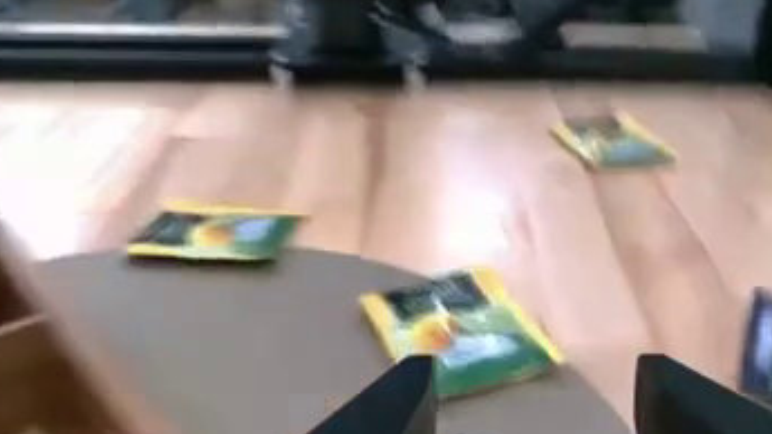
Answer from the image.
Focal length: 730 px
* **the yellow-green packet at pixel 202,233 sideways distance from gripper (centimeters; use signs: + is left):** +15.0
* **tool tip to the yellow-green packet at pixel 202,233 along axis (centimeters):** 25.8
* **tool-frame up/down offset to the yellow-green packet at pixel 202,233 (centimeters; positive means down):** +5.6
